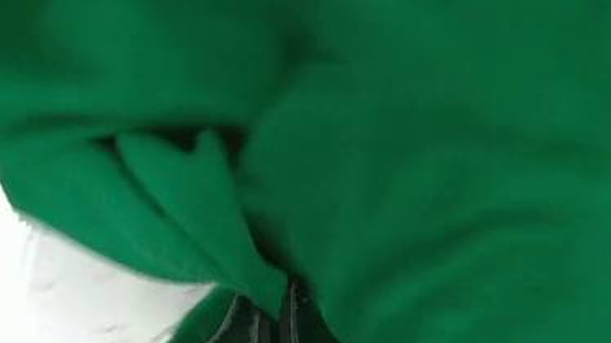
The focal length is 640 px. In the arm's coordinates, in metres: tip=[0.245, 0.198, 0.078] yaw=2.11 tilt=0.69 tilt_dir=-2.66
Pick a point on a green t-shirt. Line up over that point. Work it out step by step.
Green t-shirt: pixel (456, 69)
Going straight down, the gripper lands at: (270, 253)
Error right in the image ≈ 0.057 m
Error up in the image ≈ 0.053 m
Image right, in the arm's axes = (cos(yaw), sin(yaw)) = (cos(2.11), sin(2.11)) = (-0.513, 0.858)
Image up, in the arm's axes = (-sin(yaw), cos(yaw)) = (-0.858, -0.513)
Move = error right × image right + error up × image up = 0.057 × (-0.513, 0.858) + 0.053 × (-0.858, -0.513) = (-0.075, 0.022) m
New position = tip + move = (0.245, 0.198) + (-0.075, 0.022) = (0.170, 0.220) m
Distance to move = √((-0.075)² + 0.022²) = 0.078 m
Lined up before moving (within 0.02 m)? 0.078 ≥ 0.02, so no
